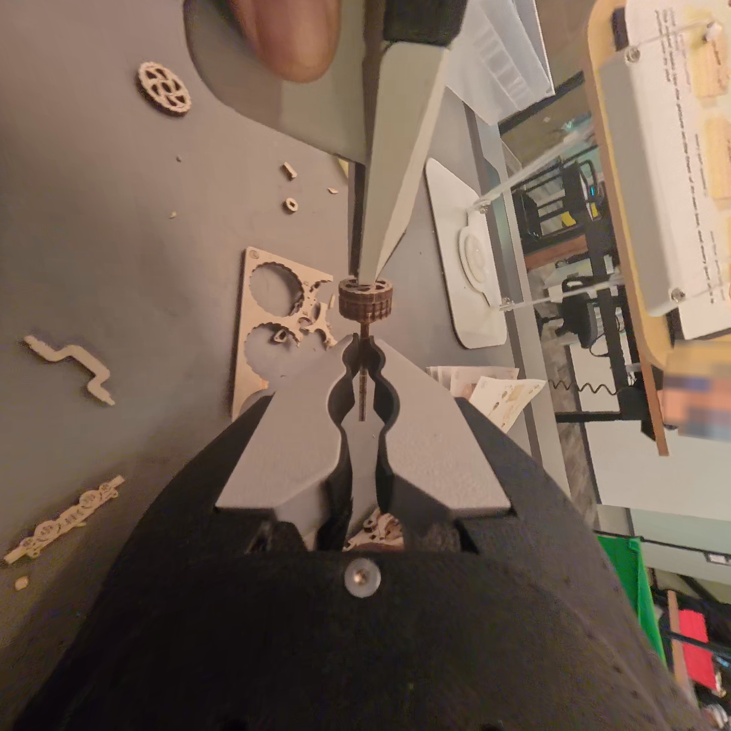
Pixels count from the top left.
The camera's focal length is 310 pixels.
Query: Relative to the surface at [54, 119], how far back does the surface at [587, 521] sit?
Result: approx. 345.0 centimetres
Query: Compute the norm of the vector from the surface at [572, 336] to the surface at [463, 89].
Result: approx. 430.3 centimetres
Query: Depth reading at the surface at [572, 336]?
Result: approx. 394.1 centimetres
Query: What is the direct line distance between the surface at [77, 155] and the surface at [587, 521]?
Result: approx. 477.1 centimetres
Query: how far away is the surface at [77, 155] from the camera in this shot
Result: approx. 12.3 centimetres
Query: Estimate the camera's range to the surface at [463, 89].
Result: approx. 45.4 centimetres
Query: Order the surface at [698, 596] and the surface at [404, 532] by distance to the camera: which is closest?
Result: the surface at [404, 532]
